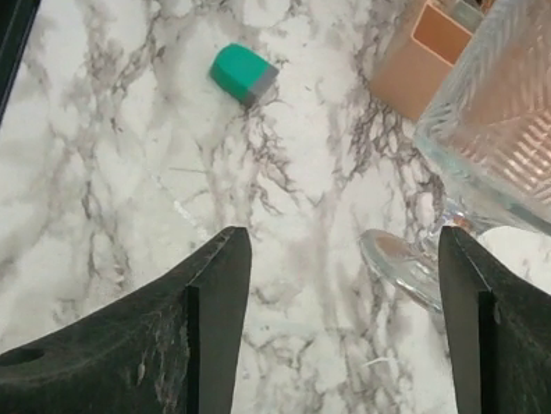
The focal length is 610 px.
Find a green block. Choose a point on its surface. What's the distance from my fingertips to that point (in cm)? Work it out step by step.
Where the fingertips would meet: pixel (346, 239), depth ≈ 14.9 cm
Green block: pixel (244, 74), depth ≈ 53.6 cm
Ahead = object depth - fingertip depth = 53.6 - 14.9 = 38.7 cm
Right of the fingertips ≈ -10.5 cm
Down from the fingertips ≈ -9.7 cm
Straight-line distance = sqrt(ahead^2 + right^2 + down^2) = sqrt(38.7^2 + (-10.5)^2 + (-9.7)^2) = 41.3 cm
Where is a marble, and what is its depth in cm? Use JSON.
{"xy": [137, 165], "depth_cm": 47.1}
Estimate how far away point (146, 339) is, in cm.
8.1
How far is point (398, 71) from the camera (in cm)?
60.0
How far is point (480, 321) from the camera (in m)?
0.093
